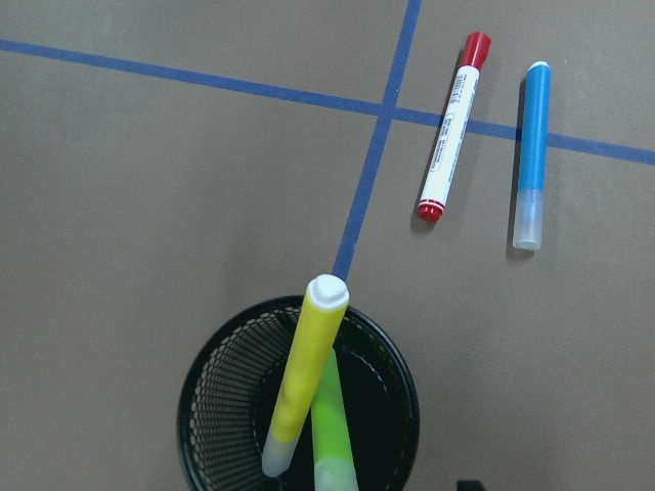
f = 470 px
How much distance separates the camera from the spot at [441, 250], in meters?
0.289
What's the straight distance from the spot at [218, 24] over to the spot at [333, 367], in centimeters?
28.9
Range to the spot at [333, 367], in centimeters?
22.0
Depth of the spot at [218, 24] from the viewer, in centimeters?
37.0
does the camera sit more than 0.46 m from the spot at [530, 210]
no
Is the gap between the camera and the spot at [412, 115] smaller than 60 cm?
yes
